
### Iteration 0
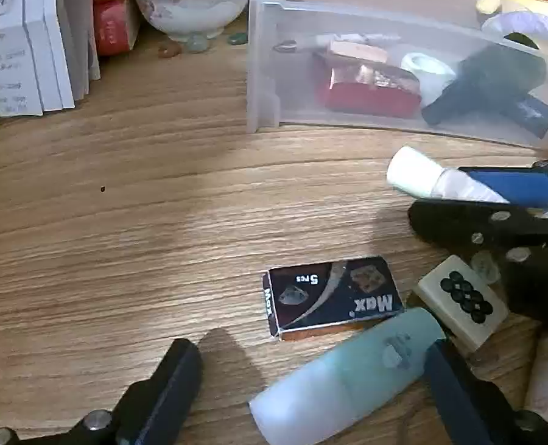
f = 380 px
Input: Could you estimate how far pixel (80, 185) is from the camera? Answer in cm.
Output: 17.8
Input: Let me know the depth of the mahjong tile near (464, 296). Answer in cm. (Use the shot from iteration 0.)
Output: 12.4
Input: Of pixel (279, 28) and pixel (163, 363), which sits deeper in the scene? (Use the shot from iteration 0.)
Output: pixel (279, 28)

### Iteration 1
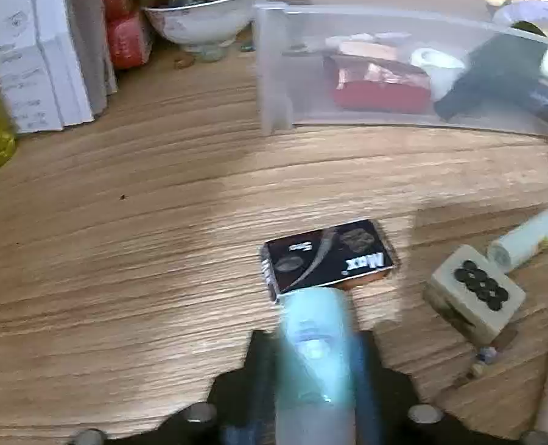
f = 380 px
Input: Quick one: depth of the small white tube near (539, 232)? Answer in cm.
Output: 13.7
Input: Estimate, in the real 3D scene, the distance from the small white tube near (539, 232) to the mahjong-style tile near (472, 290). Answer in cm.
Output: 5.4
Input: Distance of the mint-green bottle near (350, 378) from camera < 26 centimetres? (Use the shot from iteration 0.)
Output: yes
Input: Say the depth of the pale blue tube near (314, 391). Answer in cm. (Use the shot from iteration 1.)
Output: 10.2
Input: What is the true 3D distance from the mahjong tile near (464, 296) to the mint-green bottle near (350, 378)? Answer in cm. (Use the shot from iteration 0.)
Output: 5.4
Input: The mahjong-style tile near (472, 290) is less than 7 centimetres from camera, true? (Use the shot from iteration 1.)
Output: no
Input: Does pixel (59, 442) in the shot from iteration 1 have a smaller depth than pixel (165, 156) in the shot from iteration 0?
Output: yes
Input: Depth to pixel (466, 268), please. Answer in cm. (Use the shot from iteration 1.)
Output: 12.6
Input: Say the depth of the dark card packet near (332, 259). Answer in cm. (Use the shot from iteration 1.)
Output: 14.4
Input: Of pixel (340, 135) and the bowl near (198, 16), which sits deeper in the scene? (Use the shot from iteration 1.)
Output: bowl near (198, 16)
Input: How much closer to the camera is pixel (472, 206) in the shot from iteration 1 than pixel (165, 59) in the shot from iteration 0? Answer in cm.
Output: 10.0
